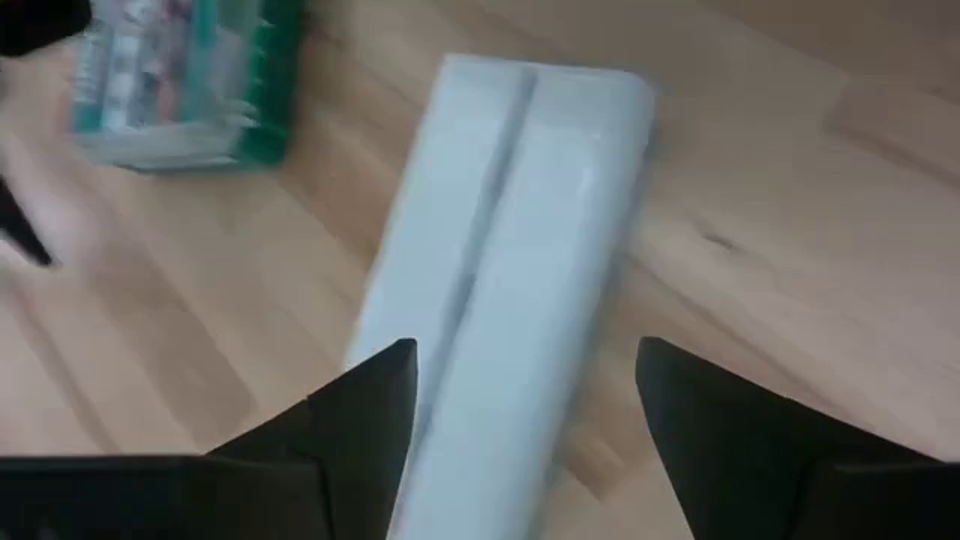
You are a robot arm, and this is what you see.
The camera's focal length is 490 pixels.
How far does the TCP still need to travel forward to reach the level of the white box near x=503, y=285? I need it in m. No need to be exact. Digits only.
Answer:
0.06
